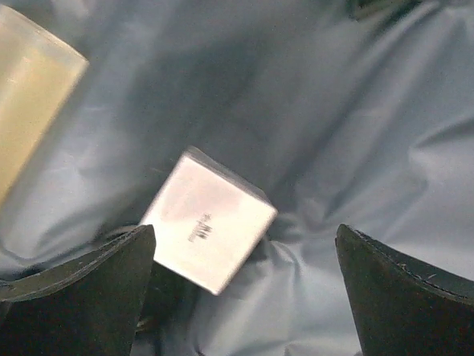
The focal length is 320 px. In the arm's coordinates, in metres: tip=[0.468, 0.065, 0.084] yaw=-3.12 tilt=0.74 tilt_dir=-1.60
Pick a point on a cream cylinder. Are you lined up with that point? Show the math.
Cream cylinder: at (22, 104)
Spot straight below the gripper: (243, 223)
Offset right in the image ≈ -0.117 m
Offset up in the image ≈ 0.063 m
Image right, in the arm's axes = (cos(yaw), sin(yaw)) = (cos(-3.12), sin(-3.12)) = (-1.000, -0.022)
Image up, in the arm's axes = (-sin(yaw), cos(yaw)) = (0.022, -1.000)
Move = offset right * image right + offset up * image up = -0.117 * (-1.000, -0.022) + 0.063 * (0.022, -1.000) = (0.118, -0.060) m
Target = tip + move = (0.468, 0.065) + (0.118, -0.060) = (0.586, 0.005) m
Distance to move = sqrt(0.118^2 + (-0.060)^2) = 0.132 m
Lined up (within 0.02 m)? 0.132 >= 0.02, so no
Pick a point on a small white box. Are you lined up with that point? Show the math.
Small white box: at (207, 221)
Spot straight below the gripper: (243, 223)
Offset right in the image ≈ -0.019 m
Offset up in the image ≈ 0.001 m
Image right, in the arm's axes = (cos(yaw), sin(yaw)) = (cos(-3.12), sin(-3.12)) = (-1.000, -0.022)
Image up, in the arm's axes = (-sin(yaw), cos(yaw)) = (0.022, -1.000)
Move = offset right * image right + offset up * image up = -0.019 * (-1.000, -0.022) + 0.001 * (0.022, -1.000) = (0.019, -0.001) m
Target = tip + move = (0.468, 0.065) + (0.019, -0.001) = (0.487, 0.064) m
Distance to move = sqrt(0.019^2 + (-0.001)^2) = 0.019 m
Lined up (within 0.02 m)? 0.019 < 0.02, so yes
